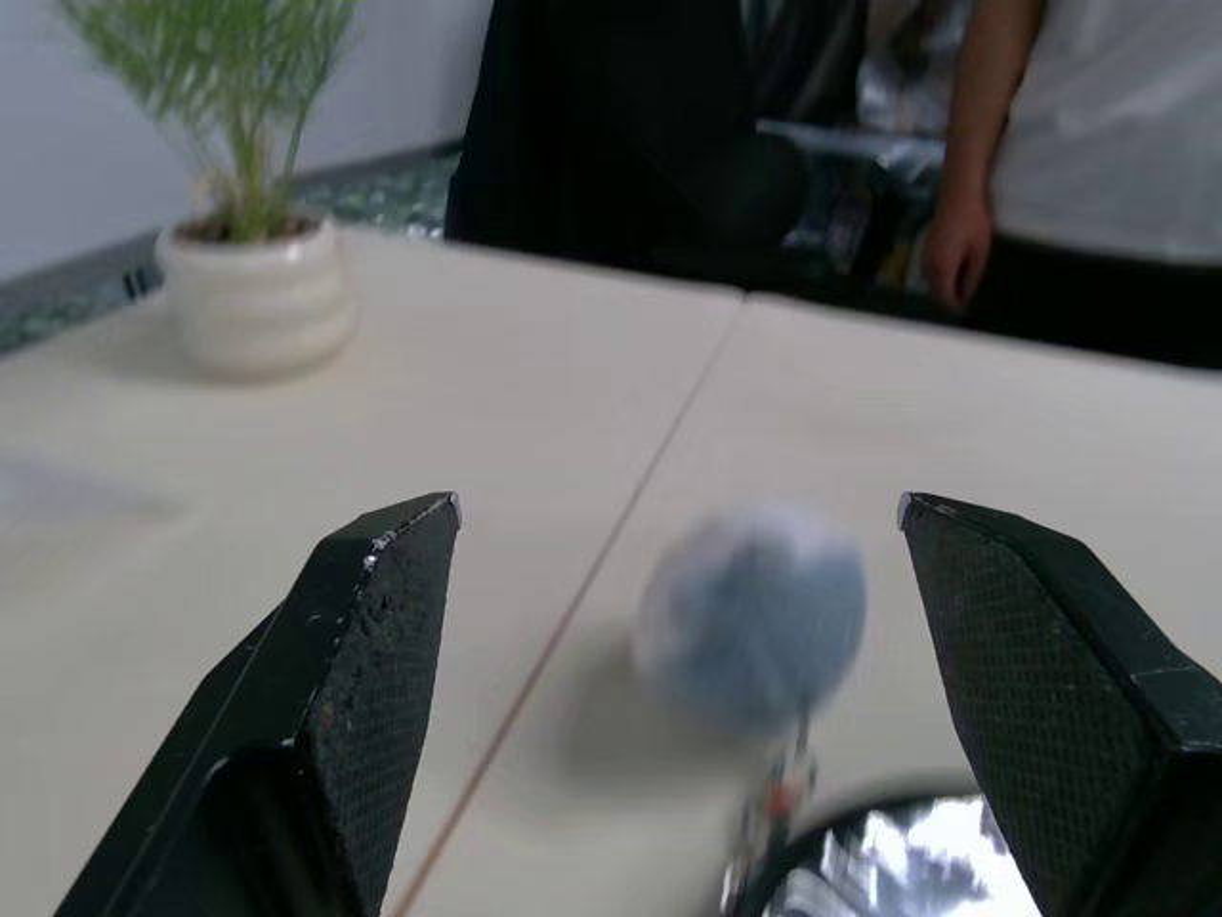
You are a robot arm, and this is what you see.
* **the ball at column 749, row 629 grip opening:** 6.3 centimetres
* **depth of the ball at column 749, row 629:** 20.3 centimetres
